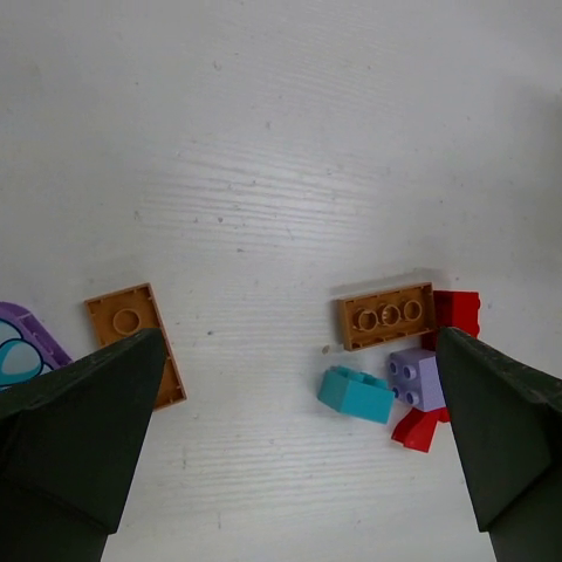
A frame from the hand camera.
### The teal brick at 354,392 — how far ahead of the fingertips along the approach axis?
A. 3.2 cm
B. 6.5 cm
A

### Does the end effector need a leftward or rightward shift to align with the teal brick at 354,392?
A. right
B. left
A

